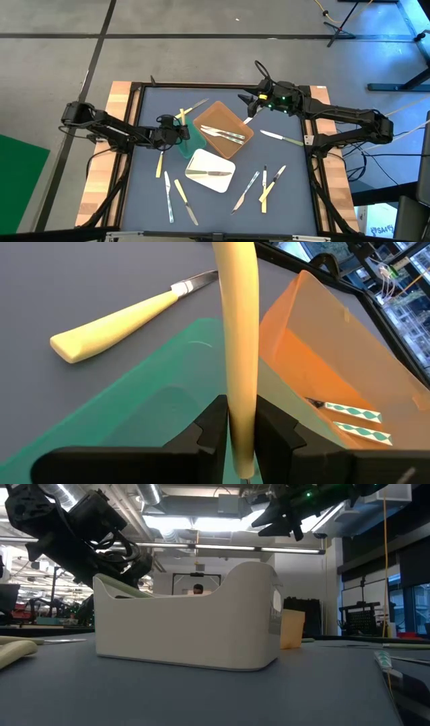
Aiming the tool tip at the yellow knife seen at (121, 316) without moving forward requires 3.2 inches left and 1.4 inches up.
Measured from the camera, the pale yellow handle seen at (240, 343) is 3.2 inches away.
Per the wrist feed, pointing the jaws at the pale yellow handle seen at (240, 343) needs a move up.
